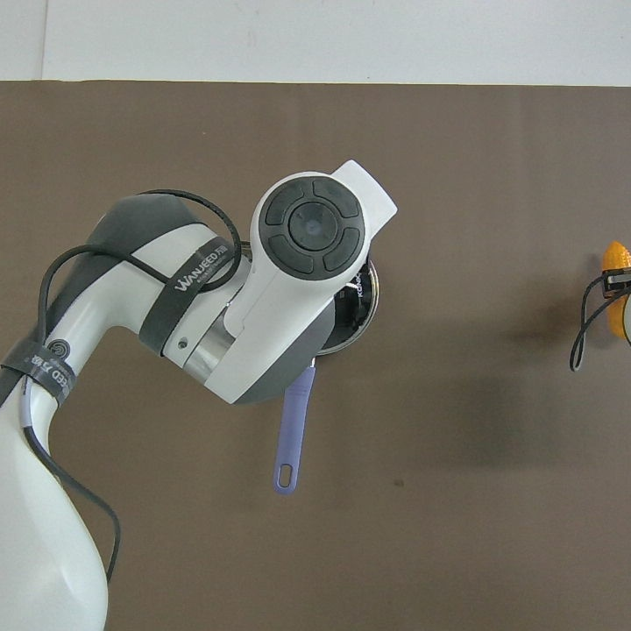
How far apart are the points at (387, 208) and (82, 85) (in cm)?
61.9
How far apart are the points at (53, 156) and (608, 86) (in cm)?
85.9
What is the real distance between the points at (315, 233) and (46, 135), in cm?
69.6
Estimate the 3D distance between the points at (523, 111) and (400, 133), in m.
0.195
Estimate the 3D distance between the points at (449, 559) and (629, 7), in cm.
90.6
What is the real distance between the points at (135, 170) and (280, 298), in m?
0.598
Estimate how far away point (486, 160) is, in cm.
92.5
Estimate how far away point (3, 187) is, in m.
0.897
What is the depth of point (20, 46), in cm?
93.6
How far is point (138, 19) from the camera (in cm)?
94.3
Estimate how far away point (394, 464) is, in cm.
85.5
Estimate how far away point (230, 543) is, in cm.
84.0
